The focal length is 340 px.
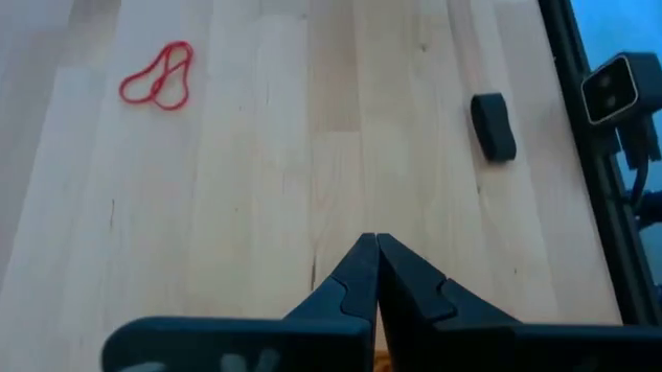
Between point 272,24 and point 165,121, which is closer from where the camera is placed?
point 165,121

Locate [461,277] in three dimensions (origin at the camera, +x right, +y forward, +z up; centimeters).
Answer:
(10.1, 25.9, -7.1)

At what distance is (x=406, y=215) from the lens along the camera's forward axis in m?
0.275

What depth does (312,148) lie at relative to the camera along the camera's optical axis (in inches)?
11.54

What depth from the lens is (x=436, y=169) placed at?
0.287 meters

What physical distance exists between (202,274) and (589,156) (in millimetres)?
337

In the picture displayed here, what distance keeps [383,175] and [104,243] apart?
0.233 m

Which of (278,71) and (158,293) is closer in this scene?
(158,293)

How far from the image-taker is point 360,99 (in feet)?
1.009

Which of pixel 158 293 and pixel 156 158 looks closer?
pixel 158 293

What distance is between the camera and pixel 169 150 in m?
0.293

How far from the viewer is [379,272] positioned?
0.273ft

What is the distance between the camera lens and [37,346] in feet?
0.808

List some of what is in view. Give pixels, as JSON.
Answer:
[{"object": "red band", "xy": [158, 78]}]

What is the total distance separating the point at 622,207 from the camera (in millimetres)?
273

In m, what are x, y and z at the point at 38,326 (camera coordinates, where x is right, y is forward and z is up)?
(-0.218, 0.250, -0.105)

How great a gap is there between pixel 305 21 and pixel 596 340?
0.355 metres

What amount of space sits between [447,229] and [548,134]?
0.428 ft
